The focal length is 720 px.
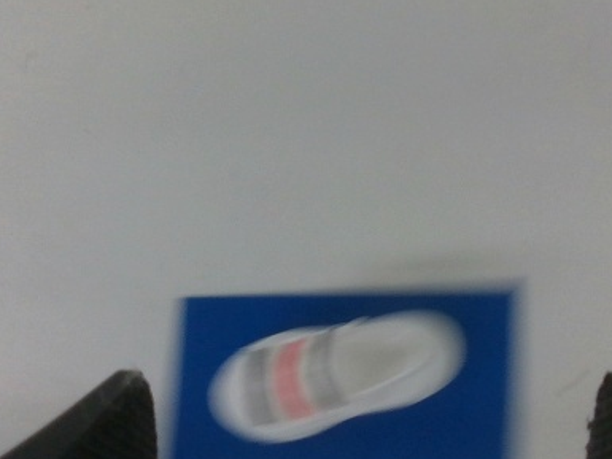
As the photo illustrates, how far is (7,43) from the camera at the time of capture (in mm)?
487

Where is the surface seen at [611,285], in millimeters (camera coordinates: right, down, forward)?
(170, 31, 395)

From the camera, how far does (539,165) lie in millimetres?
421

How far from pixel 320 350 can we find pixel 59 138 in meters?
0.218

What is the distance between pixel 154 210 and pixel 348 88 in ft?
0.458

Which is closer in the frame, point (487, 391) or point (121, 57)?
point (487, 391)

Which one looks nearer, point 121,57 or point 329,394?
point 329,394

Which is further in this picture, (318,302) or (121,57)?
(121,57)

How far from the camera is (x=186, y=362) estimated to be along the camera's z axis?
424mm

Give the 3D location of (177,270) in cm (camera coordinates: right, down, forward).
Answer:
(-7.7, 2.5, 43.4)

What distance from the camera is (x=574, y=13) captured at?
0.437 meters

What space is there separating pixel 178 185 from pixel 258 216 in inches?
2.16

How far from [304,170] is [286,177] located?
0.037 feet

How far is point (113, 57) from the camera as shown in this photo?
46.8 centimetres

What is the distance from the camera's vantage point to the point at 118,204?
0.450m

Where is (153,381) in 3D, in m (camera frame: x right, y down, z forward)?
(-0.089, 0.089, 0.426)

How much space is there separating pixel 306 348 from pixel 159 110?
0.177 metres

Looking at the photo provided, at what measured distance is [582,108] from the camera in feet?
1.386

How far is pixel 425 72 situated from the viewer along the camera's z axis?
454 millimetres

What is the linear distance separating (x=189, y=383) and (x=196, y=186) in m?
0.118

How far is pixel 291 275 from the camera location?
42.2cm
